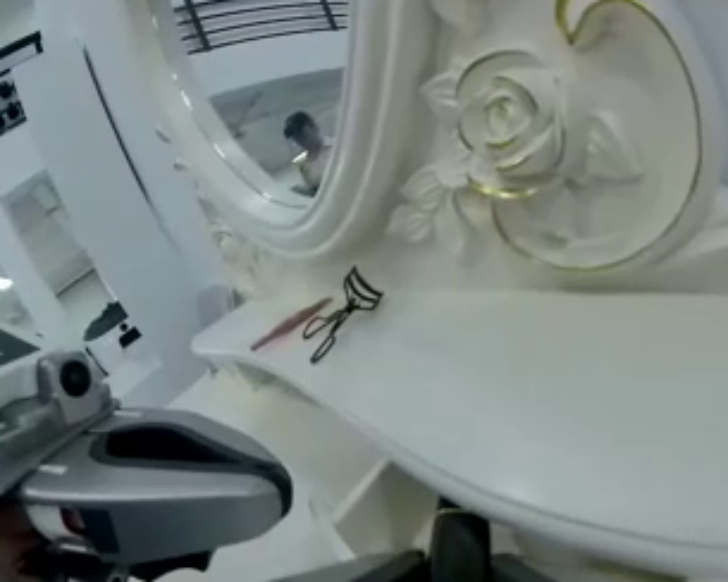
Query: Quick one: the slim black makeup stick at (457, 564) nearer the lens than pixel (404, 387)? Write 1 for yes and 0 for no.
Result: 1
